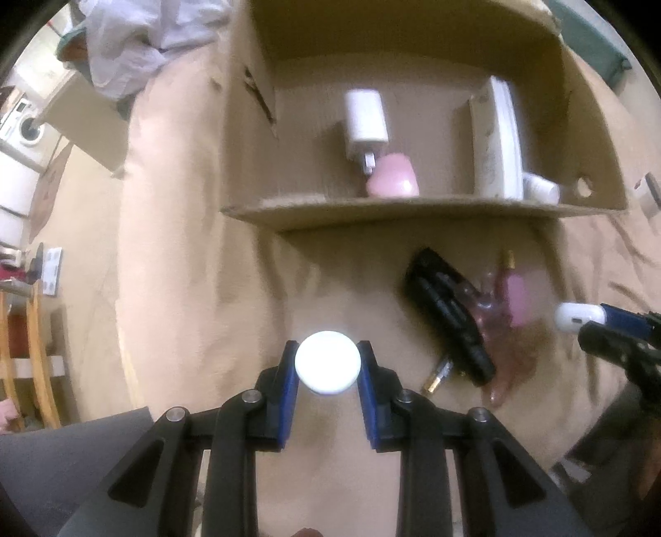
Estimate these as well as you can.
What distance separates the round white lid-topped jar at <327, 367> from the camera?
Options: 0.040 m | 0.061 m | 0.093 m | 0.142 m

0.093 m

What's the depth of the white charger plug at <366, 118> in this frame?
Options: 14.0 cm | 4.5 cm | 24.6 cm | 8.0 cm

14.0 cm

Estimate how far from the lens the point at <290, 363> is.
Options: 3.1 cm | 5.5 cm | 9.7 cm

9.7 cm

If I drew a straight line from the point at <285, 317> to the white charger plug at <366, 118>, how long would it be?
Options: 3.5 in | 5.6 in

5.6 in

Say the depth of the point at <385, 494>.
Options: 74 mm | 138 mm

138 mm

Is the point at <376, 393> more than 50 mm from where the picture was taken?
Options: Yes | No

Yes

